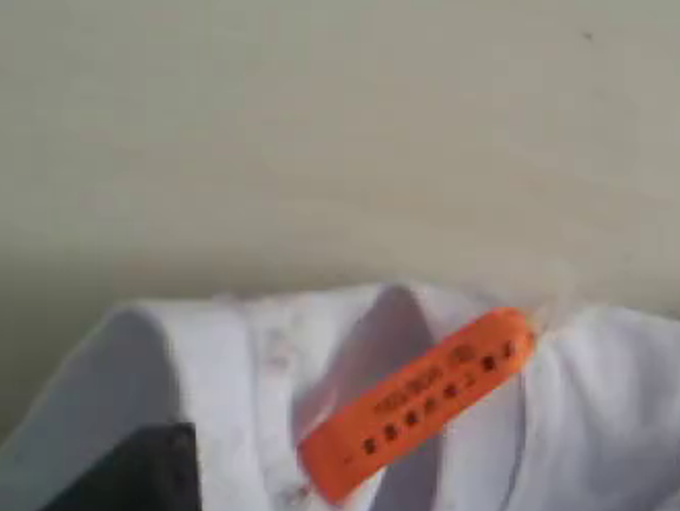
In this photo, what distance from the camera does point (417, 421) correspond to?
0.200 m

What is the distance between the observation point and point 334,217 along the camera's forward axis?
236 millimetres

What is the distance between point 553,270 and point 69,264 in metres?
0.117

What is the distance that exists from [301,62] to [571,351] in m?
0.092

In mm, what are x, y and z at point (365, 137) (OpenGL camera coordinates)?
(6, 28, -242)

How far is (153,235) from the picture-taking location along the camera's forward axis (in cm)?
22.1

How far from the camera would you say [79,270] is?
0.214 m

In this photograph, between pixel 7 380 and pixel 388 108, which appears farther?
pixel 388 108

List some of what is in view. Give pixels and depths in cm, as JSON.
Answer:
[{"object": "orange neck tag", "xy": [413, 400], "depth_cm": 19.9}]

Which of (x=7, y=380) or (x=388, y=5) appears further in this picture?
(x=388, y=5)

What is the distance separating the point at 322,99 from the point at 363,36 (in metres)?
0.020

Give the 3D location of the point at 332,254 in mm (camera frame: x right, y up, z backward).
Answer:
(-2, 0, -234)

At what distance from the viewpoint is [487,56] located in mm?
257

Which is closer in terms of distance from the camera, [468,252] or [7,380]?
[7,380]

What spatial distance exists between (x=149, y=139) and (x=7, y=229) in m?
0.034

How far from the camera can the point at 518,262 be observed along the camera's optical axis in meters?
0.252

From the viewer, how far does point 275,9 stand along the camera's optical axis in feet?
0.781

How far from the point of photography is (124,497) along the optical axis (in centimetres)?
9.8
